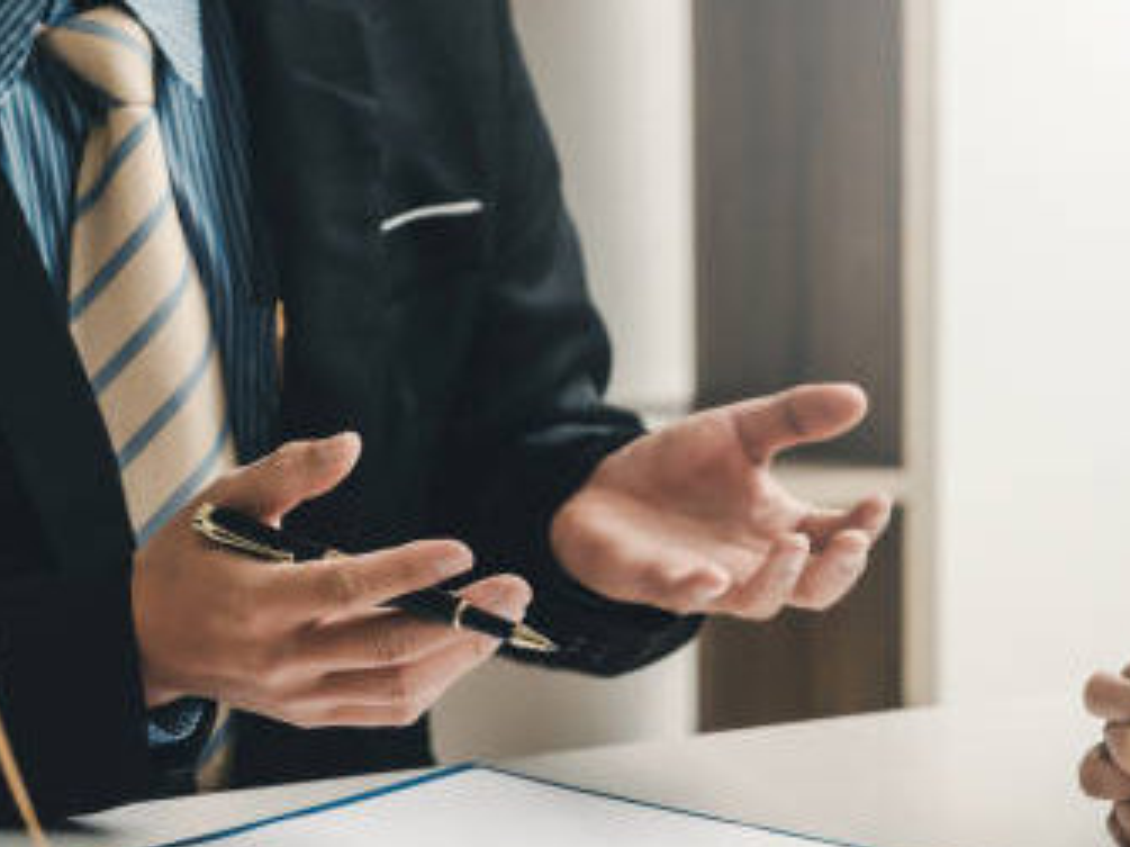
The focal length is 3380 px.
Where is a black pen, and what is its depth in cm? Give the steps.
Location: (409, 602)
Endpoints: (190, 517), (558, 649)
Apparent size = sqrt((558 - 190)^2 + (649 - 517)^2) = 391 px
True size ≈ 12.9 cm
Depth = focal length * true size / apparent size = 3380 * 12.9 / 391 = 111.5 cm
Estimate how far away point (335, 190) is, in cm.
148.7
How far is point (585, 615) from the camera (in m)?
1.37
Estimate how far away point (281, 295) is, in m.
1.48
